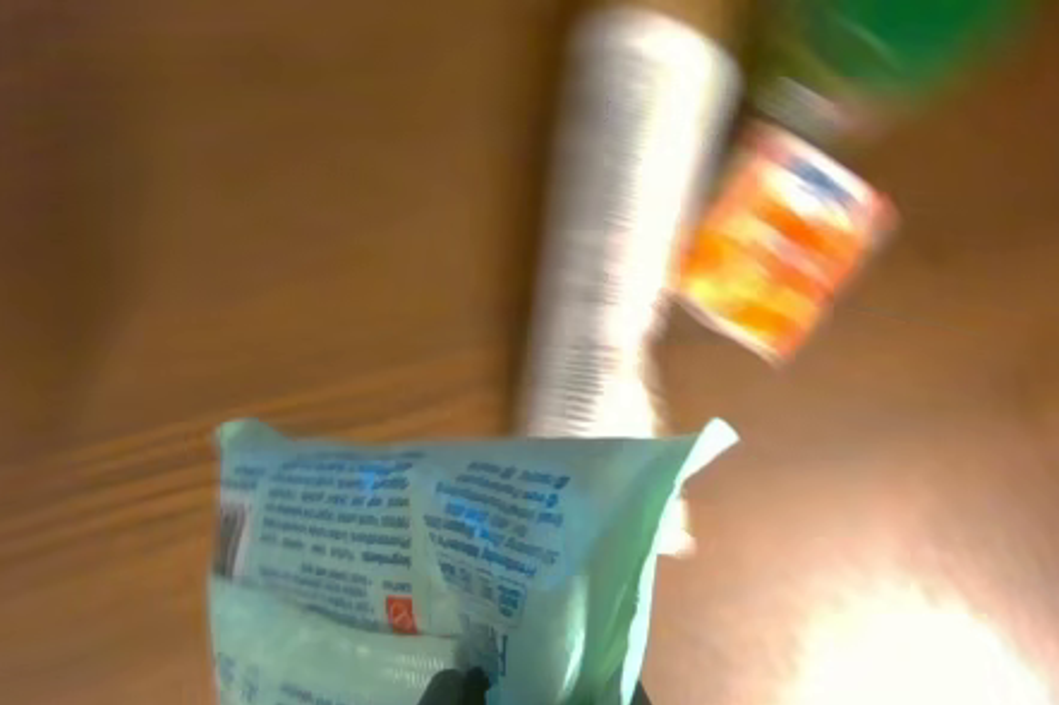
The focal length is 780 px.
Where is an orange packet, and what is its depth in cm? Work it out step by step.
Pixel: (796, 224)
Edges: (725, 332), (829, 159)
Span in pixels = √((829 - 725)² + (332 - 159)²) = 202 px
True span ≈ 7.6 cm
Depth = focal length × true span / span in pixels = 780 × 7.6 / 202 = 29.3 cm
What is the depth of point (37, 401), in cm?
31.2
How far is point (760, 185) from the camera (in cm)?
30.0
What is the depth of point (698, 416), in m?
0.328
